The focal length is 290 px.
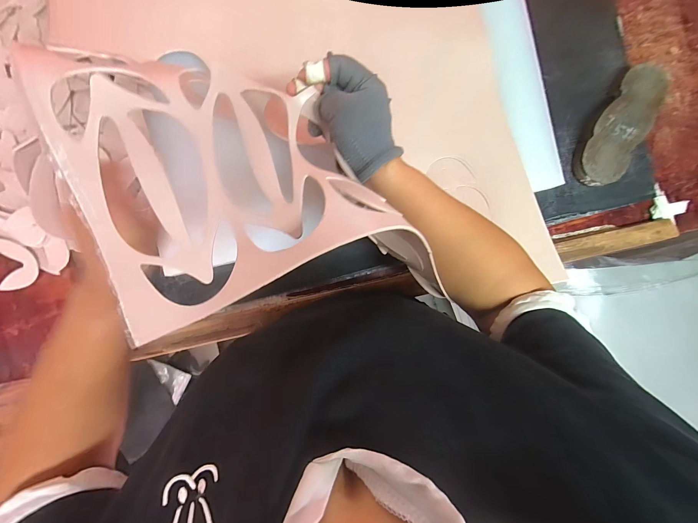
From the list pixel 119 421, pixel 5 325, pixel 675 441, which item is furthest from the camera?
pixel 5 325

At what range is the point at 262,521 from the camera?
14.4 cm

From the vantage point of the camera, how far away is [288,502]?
14.9cm

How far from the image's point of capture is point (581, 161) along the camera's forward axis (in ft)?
1.503

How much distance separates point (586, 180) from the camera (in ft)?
1.514

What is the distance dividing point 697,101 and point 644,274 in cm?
40.8

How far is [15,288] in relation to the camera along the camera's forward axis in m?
0.401

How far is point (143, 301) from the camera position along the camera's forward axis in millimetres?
214

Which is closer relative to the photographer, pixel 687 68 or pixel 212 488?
pixel 212 488

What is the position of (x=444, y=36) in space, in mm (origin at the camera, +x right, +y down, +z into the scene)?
(146, -345, 449)

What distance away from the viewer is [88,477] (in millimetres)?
232

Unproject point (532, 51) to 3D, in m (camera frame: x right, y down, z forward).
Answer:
(0.274, -0.313, 0.438)

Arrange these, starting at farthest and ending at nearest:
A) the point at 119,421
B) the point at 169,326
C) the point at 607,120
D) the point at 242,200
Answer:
the point at 607,120 → the point at 119,421 → the point at 242,200 → the point at 169,326

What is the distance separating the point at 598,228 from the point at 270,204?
0.534m

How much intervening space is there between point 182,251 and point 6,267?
1.265ft

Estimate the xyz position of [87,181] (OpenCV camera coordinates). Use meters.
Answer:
(-0.187, -0.057, 0.210)

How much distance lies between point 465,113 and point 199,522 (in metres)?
0.525

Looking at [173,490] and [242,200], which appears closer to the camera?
[173,490]

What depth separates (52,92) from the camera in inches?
7.97

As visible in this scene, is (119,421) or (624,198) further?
(624,198)

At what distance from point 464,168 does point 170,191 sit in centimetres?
37.6

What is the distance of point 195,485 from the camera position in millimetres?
165
